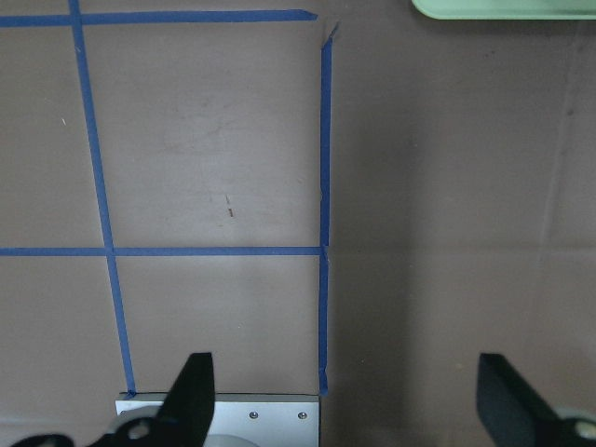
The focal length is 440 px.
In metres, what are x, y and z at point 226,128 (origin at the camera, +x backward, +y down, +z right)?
(-0.450, -0.098, -0.082)

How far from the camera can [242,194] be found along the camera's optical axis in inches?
18.60

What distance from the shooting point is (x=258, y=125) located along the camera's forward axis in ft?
1.47

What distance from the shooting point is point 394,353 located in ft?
1.75

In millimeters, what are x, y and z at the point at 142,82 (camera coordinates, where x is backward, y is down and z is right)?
(-437, -141, -163)

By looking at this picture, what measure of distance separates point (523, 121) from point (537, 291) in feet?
0.65

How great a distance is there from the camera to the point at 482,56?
42.6 centimetres

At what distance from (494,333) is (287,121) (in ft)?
1.15

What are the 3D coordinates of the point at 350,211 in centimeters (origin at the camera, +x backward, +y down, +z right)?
(-47.8, -1.2, 4.9)

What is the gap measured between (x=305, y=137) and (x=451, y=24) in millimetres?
176

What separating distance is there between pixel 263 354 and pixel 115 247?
0.22 meters

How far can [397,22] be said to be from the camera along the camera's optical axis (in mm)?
418

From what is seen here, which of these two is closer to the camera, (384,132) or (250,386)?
(384,132)

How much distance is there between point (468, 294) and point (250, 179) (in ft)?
0.93

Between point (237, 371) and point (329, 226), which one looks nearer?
point (329, 226)

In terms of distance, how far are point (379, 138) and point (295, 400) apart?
1.109 ft

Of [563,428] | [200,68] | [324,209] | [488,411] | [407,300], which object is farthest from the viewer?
[407,300]

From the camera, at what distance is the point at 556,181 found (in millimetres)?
464

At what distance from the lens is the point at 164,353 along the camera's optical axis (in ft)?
1.77

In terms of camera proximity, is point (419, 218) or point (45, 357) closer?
point (419, 218)

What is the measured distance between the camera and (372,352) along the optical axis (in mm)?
533

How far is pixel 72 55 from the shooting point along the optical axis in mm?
430

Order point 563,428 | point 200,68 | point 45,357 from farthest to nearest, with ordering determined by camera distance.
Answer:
point 45,357 → point 200,68 → point 563,428
